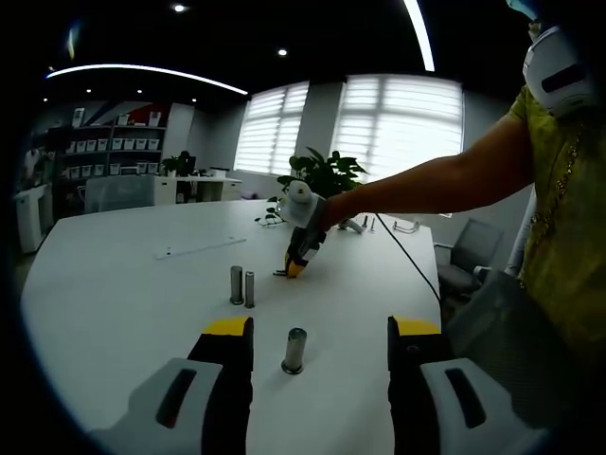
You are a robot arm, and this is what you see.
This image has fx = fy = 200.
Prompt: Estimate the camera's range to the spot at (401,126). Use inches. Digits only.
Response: 82.6

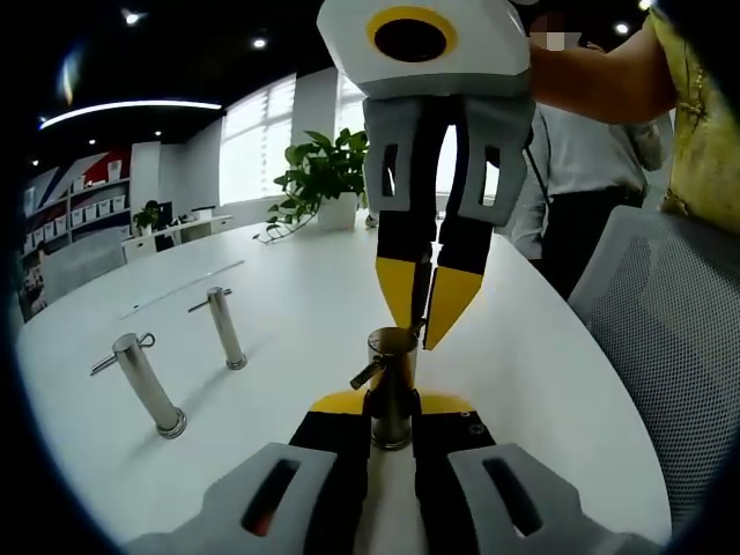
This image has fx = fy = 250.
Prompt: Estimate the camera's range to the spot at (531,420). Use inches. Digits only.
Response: 4.4

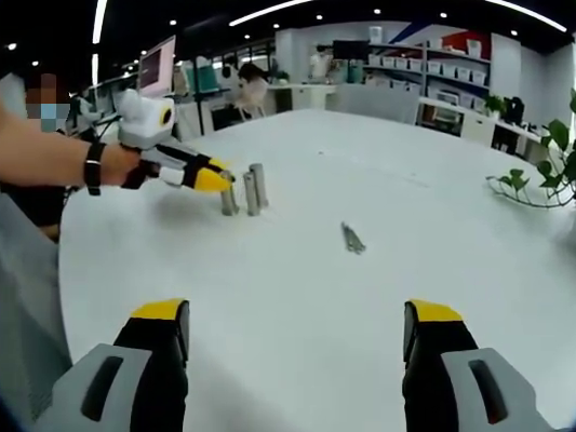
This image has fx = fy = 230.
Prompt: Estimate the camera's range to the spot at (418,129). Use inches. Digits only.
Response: 31.0

